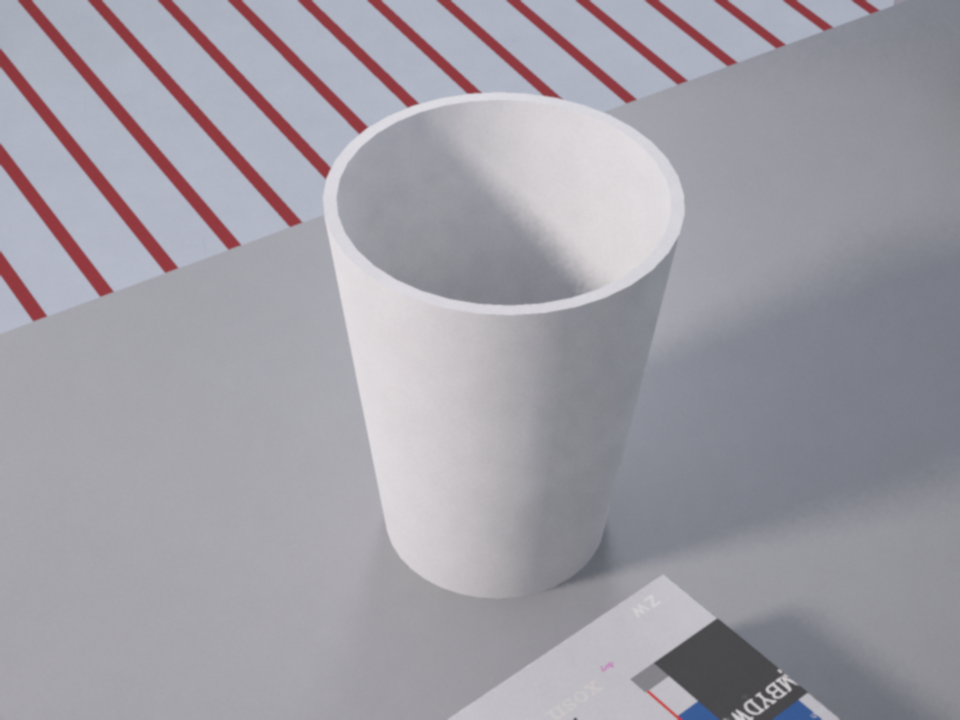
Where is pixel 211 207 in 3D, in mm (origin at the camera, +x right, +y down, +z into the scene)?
(-228, -129, 1720)

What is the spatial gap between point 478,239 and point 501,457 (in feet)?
0.22

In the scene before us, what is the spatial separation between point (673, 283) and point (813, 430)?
70 millimetres

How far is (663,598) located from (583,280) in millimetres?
85

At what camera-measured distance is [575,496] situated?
0.48m

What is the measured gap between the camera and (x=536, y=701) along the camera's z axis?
443 millimetres

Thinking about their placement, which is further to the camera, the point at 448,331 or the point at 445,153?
the point at 445,153

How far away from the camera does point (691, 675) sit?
44.9 cm

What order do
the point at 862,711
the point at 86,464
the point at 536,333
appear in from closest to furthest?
the point at 536,333
the point at 862,711
the point at 86,464

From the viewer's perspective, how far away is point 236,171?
175.8 cm

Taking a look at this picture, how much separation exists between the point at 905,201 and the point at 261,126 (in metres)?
1.24

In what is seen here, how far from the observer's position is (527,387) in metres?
0.44

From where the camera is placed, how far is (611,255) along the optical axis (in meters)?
0.49

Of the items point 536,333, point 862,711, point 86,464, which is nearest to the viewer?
point 536,333

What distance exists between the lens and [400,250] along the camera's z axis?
493 millimetres

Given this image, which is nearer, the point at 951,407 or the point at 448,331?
the point at 448,331

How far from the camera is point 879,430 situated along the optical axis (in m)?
0.55

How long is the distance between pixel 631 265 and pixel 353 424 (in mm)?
103

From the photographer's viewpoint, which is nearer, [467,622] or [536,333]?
[536,333]

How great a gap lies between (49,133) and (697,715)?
1.45m

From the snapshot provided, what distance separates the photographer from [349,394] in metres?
0.56

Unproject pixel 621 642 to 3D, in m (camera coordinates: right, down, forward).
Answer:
(0.032, 0.063, 0.456)

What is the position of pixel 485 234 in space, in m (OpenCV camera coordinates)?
(0.001, -0.031, 0.503)
